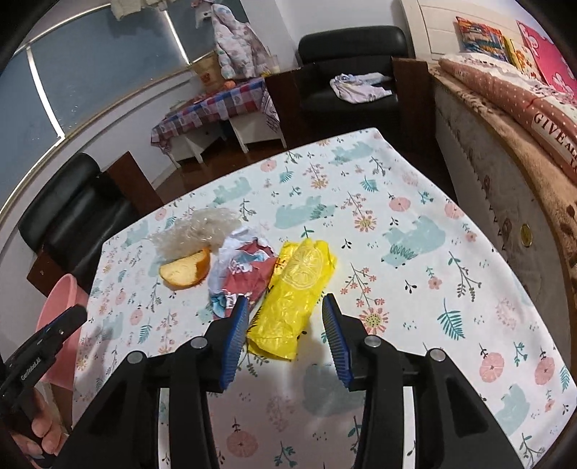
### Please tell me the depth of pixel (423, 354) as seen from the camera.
10.8 centimeters

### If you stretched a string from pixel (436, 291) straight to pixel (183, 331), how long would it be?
21.1 centimeters

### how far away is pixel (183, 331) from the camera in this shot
17.4 centimeters

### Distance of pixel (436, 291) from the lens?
13.2 centimeters

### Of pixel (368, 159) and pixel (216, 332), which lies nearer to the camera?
pixel (216, 332)

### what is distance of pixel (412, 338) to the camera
11.8 centimeters

